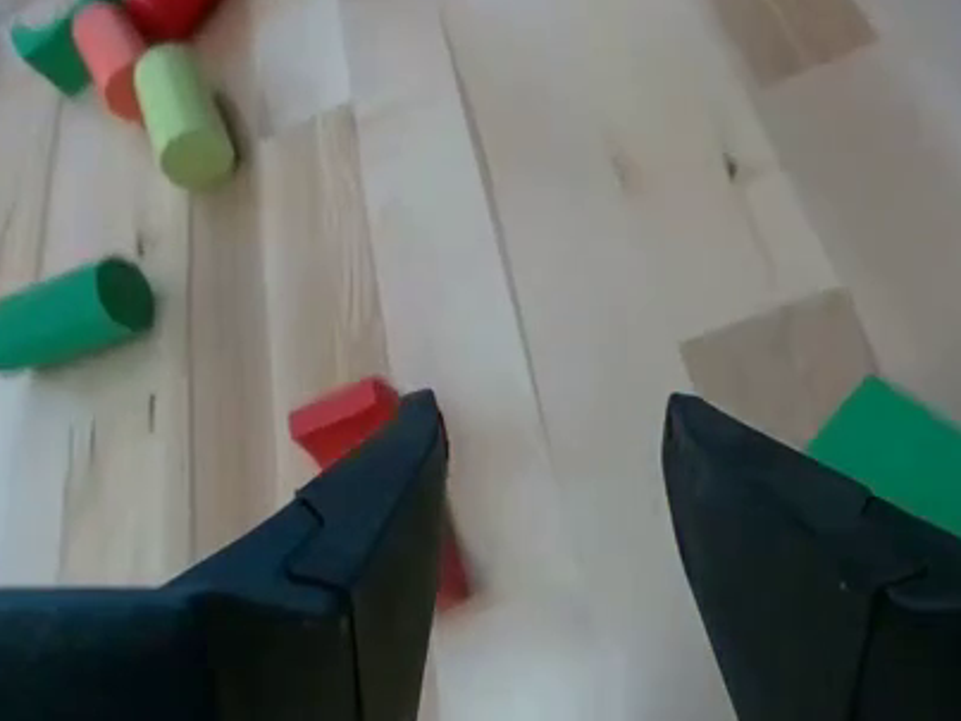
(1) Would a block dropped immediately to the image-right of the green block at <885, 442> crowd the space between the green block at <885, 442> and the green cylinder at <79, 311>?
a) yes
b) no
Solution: b)
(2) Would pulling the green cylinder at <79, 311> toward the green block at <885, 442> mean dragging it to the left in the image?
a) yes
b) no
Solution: b)
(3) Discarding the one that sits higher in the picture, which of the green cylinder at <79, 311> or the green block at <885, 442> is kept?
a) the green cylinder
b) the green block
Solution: b)
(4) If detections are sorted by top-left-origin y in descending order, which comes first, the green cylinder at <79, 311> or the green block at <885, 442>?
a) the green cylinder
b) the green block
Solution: b)
